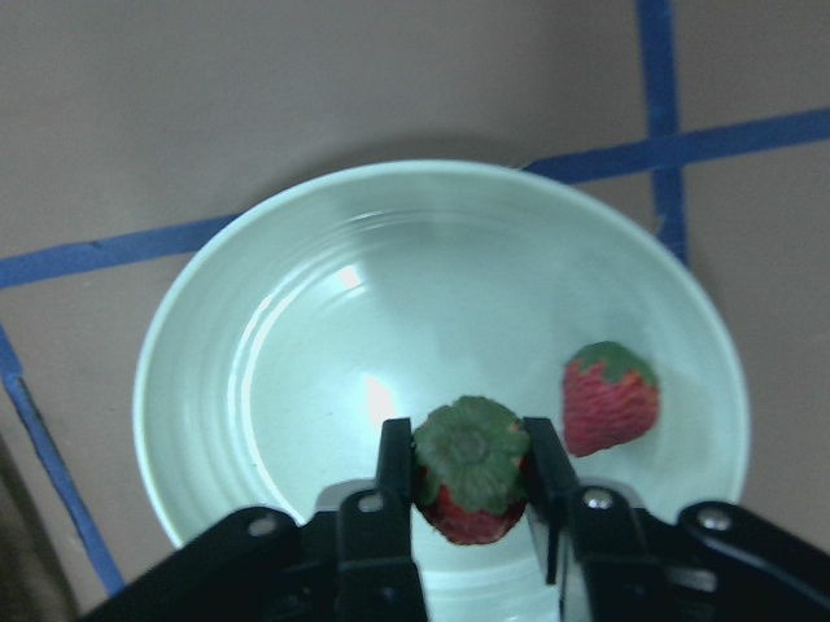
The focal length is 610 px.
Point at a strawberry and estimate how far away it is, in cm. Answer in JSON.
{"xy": [610, 385], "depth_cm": 18.5}
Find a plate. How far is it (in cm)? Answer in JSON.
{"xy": [384, 290], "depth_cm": 19.8}
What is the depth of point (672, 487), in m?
0.213
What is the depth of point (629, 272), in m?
0.183
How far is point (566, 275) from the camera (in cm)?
18.9
